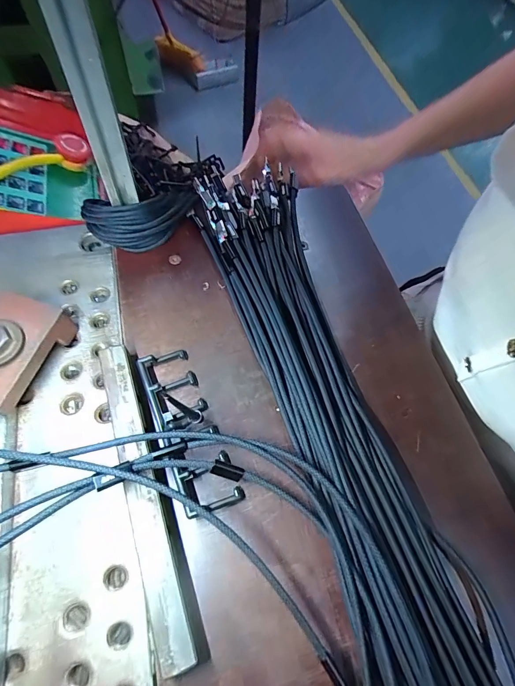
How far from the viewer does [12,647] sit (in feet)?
0.587

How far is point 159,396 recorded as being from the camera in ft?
0.766

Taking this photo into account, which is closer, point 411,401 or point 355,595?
point 355,595

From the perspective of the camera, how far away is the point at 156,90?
6.197 ft

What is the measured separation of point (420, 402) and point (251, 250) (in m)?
0.177

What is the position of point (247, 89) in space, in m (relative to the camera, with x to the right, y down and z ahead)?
(-0.032, -0.790, 1.098)

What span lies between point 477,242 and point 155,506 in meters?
0.278

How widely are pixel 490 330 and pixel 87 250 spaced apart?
12.51 inches

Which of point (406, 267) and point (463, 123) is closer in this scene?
point (463, 123)

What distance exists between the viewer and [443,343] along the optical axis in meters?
0.302

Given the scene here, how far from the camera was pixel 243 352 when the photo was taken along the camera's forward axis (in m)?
0.263

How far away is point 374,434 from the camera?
0.234 meters

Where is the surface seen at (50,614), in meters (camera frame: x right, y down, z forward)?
(-0.109, 0.143, 0.186)

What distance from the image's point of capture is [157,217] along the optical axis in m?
0.275

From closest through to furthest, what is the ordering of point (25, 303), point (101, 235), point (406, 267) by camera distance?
point (25, 303)
point (101, 235)
point (406, 267)

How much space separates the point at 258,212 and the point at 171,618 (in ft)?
0.949

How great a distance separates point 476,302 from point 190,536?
0.819 feet

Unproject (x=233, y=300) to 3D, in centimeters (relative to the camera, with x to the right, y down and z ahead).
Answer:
(-1.9, -3.3, 28.1)

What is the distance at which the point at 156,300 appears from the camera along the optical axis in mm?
278

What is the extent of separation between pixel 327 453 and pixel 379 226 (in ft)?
2.658

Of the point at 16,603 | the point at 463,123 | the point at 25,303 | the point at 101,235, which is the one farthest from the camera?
the point at 463,123

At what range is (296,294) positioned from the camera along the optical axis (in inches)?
11.06

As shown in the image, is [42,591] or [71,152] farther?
[71,152]
